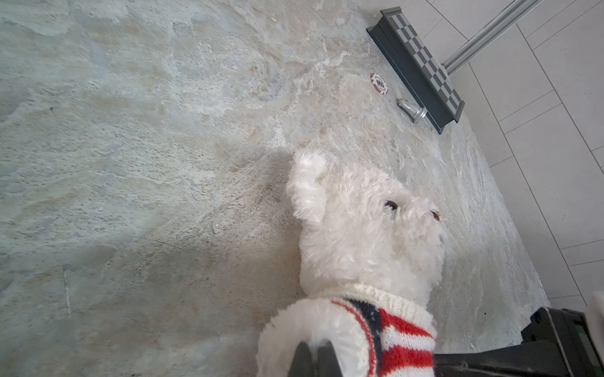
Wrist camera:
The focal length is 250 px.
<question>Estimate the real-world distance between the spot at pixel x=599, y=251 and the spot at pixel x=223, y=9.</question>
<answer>about 82.0 cm</answer>
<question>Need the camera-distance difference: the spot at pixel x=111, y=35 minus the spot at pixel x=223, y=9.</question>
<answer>about -8.7 cm</answer>
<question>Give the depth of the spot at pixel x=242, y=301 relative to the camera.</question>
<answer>about 18.3 cm</answer>
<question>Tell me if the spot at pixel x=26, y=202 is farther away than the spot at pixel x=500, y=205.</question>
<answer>no</answer>
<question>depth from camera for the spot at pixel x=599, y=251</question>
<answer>about 50.8 cm</answer>
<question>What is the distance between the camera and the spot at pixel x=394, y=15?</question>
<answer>about 53.2 cm</answer>
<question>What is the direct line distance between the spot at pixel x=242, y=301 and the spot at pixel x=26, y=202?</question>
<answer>about 13.3 cm</answer>
